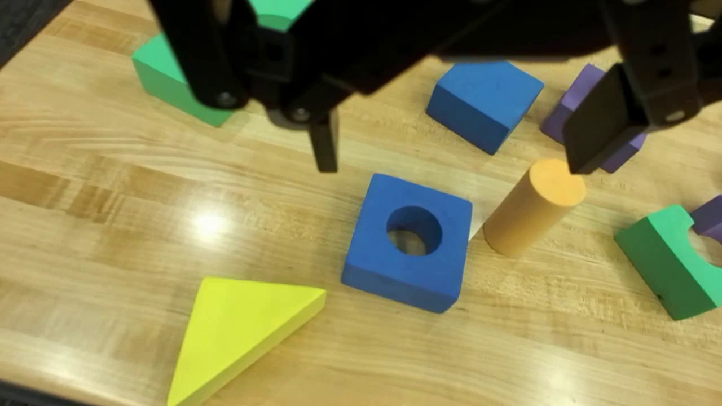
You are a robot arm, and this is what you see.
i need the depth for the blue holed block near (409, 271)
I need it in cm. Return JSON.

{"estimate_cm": 21.2}

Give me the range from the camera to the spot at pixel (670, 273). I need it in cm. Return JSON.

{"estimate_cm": 24.7}

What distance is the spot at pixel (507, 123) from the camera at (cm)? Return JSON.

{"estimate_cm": 28.3}

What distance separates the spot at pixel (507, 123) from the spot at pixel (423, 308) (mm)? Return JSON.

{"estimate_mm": 140}

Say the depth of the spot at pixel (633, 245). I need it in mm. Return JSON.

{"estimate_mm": 266}

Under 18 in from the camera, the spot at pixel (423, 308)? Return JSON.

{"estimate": true}

